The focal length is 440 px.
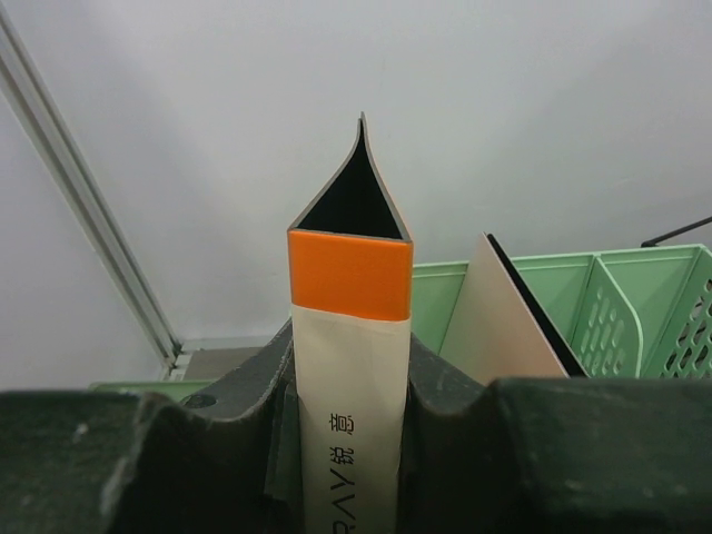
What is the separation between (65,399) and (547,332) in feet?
0.841

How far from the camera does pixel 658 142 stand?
1.664 ft

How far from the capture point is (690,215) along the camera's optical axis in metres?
0.567

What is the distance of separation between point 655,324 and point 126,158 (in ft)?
1.930

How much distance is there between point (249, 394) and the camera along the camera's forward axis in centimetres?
7.8

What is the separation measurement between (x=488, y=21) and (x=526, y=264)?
0.840 feet

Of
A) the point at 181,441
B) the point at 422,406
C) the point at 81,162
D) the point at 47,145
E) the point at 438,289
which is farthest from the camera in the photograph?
the point at 81,162

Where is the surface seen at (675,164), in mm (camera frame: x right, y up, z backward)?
(387, 128, -524)

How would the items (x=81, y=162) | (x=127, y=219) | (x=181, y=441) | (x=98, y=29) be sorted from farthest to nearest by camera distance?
(x=127, y=219)
(x=81, y=162)
(x=98, y=29)
(x=181, y=441)

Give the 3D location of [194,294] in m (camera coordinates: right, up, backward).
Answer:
(-0.247, -0.038, -0.661)

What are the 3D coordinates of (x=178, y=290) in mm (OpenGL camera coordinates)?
(-269, -33, -656)

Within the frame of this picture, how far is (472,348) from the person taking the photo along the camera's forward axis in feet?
1.099

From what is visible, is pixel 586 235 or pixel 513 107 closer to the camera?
pixel 513 107

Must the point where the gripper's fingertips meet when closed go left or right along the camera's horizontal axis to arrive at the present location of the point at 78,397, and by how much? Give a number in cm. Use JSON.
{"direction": "left", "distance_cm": 1.9}

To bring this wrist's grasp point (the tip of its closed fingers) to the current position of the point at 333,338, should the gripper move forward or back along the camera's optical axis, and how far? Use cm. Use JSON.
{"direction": "back", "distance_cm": 6.7}

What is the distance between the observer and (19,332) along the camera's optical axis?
1.461ft

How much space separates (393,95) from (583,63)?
202 mm

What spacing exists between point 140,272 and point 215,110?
27.9cm

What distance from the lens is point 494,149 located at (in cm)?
51.4

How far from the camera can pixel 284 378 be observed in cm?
8.9

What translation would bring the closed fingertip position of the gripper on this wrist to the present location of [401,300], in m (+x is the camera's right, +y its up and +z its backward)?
(0.011, 0.013, 0.071)

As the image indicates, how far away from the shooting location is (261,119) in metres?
0.495

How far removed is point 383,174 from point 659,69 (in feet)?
1.030

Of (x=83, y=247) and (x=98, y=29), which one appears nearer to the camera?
(x=98, y=29)

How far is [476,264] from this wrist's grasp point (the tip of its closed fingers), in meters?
0.205

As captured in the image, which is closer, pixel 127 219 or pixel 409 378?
pixel 409 378

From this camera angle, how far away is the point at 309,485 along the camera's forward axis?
9.3cm
